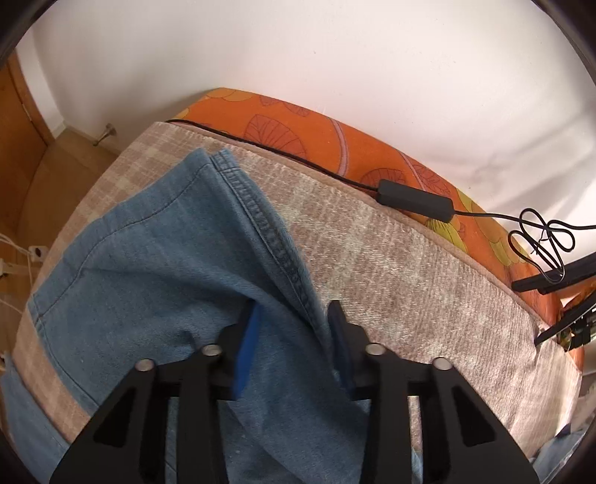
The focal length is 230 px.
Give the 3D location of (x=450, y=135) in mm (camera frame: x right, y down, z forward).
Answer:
(157, -111, 168)

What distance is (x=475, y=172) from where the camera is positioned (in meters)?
0.181

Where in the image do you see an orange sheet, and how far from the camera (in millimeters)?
[317, 134], 197 millimeters

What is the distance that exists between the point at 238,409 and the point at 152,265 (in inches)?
3.43

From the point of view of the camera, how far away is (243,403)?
0.284 ft

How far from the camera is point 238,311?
10.3 centimetres

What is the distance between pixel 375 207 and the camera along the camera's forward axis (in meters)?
0.160

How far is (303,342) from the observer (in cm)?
10.1

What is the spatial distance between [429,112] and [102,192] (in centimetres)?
30.8

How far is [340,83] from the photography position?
0.184 metres

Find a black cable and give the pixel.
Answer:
[298,159]

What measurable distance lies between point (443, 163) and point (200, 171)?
0.234 meters

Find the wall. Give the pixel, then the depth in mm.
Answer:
(298,56), 173 mm

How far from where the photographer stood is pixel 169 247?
0.114 metres

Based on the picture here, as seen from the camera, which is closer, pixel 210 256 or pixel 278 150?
pixel 210 256

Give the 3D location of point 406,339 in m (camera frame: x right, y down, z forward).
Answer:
(0.071, 0.058, 0.123)

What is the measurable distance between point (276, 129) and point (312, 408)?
0.216 m

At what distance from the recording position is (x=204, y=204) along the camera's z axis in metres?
0.122

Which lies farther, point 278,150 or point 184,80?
point 184,80
